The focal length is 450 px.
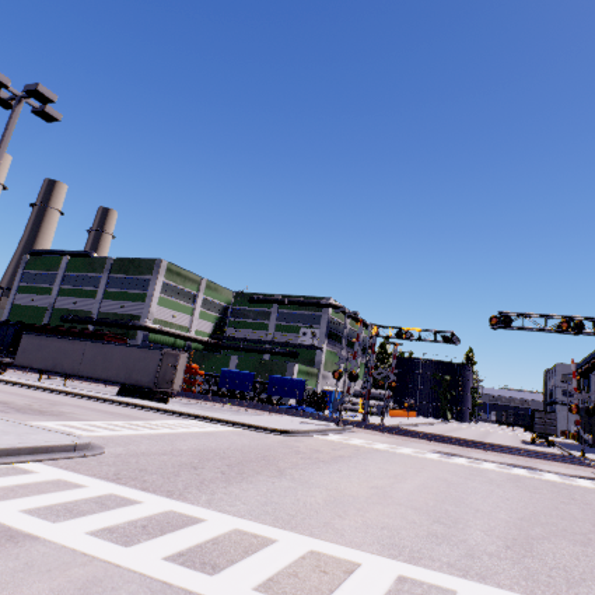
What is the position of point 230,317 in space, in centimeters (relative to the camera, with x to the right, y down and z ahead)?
(-984, 295, 6962)

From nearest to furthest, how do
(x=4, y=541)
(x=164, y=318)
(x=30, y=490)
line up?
(x=4, y=541), (x=30, y=490), (x=164, y=318)

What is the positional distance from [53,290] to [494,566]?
6573 cm

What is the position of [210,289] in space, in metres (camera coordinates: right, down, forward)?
(-12.02, -1.22, 65.30)

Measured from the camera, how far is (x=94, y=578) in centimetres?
561

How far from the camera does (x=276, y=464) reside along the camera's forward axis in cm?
1478

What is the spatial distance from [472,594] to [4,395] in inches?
1008

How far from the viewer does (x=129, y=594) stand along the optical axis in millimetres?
5327

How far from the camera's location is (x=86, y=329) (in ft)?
176

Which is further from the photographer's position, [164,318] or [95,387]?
[164,318]

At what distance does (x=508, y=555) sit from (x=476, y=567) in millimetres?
1320

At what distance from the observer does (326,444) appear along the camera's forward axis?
72.3 ft

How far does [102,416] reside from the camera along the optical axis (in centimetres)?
2150

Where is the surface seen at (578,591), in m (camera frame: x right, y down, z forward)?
(4.35, 4.52, 6.82)

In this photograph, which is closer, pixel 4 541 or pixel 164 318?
pixel 4 541

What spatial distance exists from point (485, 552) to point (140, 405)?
2301cm

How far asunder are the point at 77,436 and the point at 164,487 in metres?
4.71

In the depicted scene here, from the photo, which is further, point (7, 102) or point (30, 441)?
point (7, 102)

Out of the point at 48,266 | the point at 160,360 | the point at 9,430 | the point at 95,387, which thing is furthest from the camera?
the point at 48,266

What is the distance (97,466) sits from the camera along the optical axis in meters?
11.3

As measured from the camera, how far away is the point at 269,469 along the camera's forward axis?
1367 cm

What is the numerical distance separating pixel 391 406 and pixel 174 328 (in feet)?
118

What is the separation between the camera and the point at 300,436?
23.7 m
